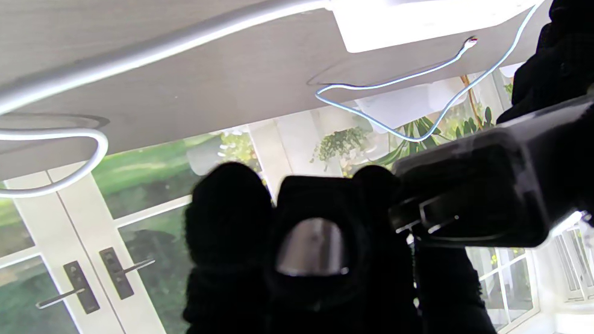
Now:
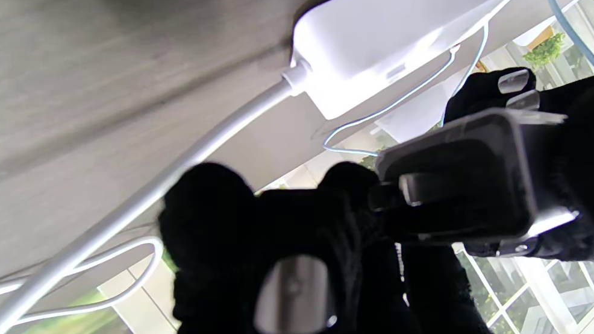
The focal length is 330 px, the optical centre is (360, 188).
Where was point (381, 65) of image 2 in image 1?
[423, 8]
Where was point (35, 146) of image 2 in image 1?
out of view
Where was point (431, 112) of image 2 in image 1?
[410, 109]
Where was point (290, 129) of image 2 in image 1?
[283, 68]
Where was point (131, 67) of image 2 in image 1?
out of view
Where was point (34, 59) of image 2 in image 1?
out of view
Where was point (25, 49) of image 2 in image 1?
out of view
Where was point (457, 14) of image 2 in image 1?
out of view
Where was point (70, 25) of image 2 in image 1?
out of view
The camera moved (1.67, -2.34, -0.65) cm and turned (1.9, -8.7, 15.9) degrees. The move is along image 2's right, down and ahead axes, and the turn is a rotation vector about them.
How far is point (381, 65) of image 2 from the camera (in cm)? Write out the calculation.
Match in image 1: (423, 8)
Lens distortion: small
Corrected for the turn = (423, 8) rotated by (-1.9, 8.7, -15.9) degrees = (423, 0)
Shift in y = 0 - 65 = -65 px
Pixels from centre = 0 - 188 = -188 px
Depth = (focal length × move down - pixels from centre × move ahead) / shift = (330 × (-2.34) - (-188) × (-0.65)) / (-65) = (-772.2 - 122.2) / (-65) = -894.4 / (-65) = 13.8 cm
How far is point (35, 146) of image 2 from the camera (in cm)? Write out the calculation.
Match in image 1: out of view, so can't triangulate
Depth by eye ≈ 10.5 cm
